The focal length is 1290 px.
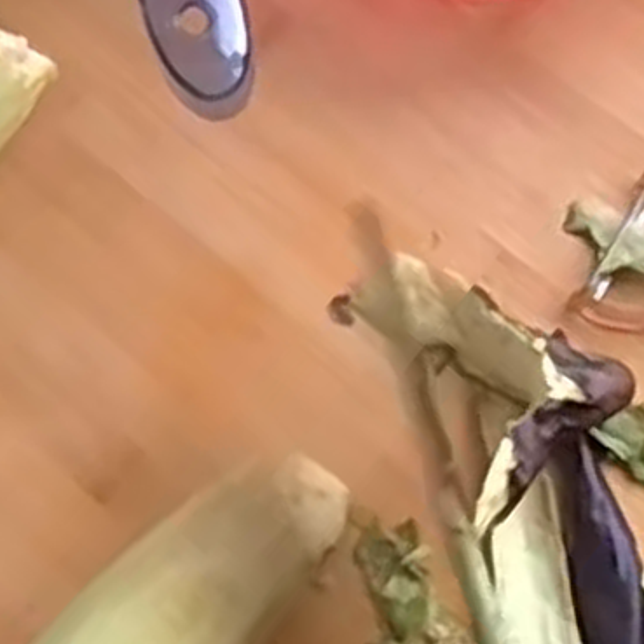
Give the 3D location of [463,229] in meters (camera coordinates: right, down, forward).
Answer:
(0.052, -0.034, 0.469)

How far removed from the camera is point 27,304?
0.472m

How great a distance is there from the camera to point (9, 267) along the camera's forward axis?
18.66 inches

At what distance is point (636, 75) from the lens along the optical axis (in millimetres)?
486

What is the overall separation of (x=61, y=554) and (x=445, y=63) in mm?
225

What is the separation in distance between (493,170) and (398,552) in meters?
0.143

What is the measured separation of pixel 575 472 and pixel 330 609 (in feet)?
0.302

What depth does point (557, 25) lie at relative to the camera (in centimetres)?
49.3

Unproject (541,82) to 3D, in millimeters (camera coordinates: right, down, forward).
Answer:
(85, -92, 488)

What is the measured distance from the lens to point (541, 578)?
0.433 metres

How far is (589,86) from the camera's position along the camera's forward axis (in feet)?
1.599

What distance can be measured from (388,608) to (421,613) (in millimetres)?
11

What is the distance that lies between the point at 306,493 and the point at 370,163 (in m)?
0.127

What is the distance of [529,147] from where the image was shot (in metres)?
0.480

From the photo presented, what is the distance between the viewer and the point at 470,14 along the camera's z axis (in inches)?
19.44

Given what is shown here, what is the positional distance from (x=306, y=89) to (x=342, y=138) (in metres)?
0.024

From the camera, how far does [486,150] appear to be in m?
0.480

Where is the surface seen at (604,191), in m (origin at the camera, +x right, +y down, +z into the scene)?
(0.105, -0.048, 0.472)
